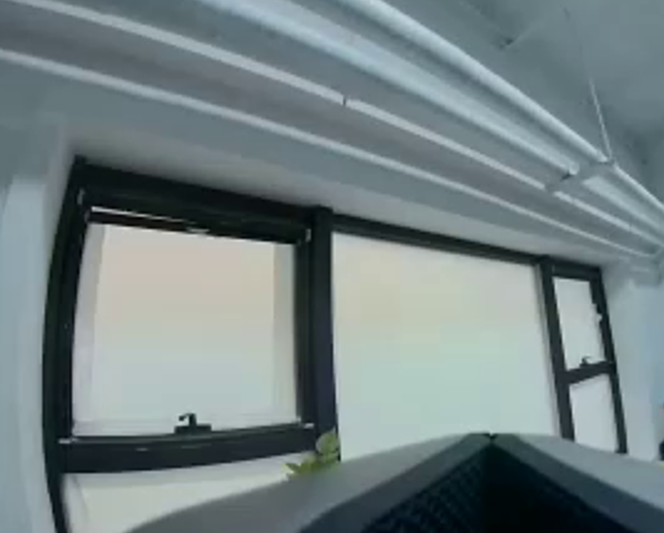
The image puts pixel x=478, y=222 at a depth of 165 centimetres.
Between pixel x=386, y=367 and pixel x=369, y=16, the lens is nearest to pixel x=369, y=16.
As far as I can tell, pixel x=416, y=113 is 119 centimetres from the camera.
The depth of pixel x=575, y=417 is 202 centimetres.
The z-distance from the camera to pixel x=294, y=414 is 139 centimetres.
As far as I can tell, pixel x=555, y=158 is 144 centimetres from the camera.
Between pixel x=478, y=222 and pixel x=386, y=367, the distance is 78 centimetres.
